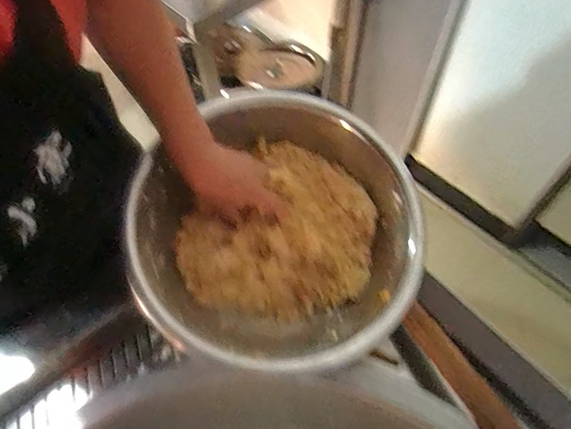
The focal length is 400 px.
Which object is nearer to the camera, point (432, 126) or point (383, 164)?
point (383, 164)

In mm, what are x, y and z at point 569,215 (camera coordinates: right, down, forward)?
(822, 4, 1215)

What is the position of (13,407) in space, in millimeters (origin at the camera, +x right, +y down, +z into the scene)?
(-364, 259, 520)

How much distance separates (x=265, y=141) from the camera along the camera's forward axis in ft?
2.05

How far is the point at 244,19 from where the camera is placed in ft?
6.11

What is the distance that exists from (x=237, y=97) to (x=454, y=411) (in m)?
0.49

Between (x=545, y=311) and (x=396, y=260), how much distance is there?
1078 millimetres

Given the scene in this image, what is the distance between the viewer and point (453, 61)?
1.38m

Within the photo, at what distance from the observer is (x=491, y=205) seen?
55.02 inches

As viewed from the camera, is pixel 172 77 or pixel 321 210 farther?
pixel 321 210

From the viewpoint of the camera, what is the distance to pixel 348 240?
575mm

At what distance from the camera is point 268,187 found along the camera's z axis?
54.3 centimetres

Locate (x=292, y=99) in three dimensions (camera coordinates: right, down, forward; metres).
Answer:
(0.009, -0.164, 0.586)

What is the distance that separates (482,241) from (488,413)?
107.8 centimetres

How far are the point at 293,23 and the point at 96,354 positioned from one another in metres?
1.57

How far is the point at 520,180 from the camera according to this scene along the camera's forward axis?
1.32 m

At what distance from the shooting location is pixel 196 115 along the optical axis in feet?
1.65

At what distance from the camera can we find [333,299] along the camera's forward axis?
1.831ft

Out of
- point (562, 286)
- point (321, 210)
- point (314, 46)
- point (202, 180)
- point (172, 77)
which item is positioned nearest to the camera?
point (172, 77)

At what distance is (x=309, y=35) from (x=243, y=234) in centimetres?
141.4

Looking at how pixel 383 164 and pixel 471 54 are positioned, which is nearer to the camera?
pixel 383 164

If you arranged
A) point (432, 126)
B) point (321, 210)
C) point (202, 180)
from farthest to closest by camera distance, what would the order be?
1. point (432, 126)
2. point (321, 210)
3. point (202, 180)

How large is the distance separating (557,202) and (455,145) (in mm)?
385
